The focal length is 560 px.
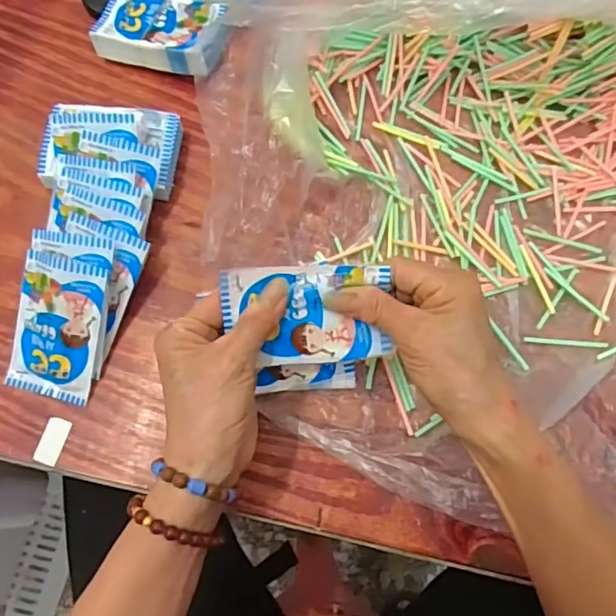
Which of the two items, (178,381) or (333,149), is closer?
(178,381)

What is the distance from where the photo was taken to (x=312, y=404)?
0.417 metres

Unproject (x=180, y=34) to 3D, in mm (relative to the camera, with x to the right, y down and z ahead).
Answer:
(-112, -241, 494)

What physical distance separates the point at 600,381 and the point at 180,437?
11.98 inches

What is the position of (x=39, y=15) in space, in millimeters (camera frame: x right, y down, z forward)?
(-254, -277, 529)

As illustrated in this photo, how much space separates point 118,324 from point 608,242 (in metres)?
0.394

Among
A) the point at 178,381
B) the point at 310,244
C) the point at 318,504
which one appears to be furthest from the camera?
the point at 310,244

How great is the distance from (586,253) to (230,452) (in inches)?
12.87

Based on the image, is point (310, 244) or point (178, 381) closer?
point (178, 381)

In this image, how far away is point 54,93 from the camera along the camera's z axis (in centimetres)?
49.8

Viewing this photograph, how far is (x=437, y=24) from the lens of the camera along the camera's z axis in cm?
38.9

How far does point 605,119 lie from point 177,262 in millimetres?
387

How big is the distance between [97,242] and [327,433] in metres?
0.220

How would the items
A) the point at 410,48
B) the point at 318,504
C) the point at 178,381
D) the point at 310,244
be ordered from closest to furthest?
the point at 178,381
the point at 318,504
the point at 310,244
the point at 410,48

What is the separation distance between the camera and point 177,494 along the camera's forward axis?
307 millimetres

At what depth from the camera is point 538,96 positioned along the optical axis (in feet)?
1.619

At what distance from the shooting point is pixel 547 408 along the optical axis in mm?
405

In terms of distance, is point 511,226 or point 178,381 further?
point 511,226

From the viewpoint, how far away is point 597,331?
1.433 feet

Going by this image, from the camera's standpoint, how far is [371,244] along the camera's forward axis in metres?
0.455

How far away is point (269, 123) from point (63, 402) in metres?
0.260

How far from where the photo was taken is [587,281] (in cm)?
44.4

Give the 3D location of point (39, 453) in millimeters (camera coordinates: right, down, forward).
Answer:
(-194, 105, 404)
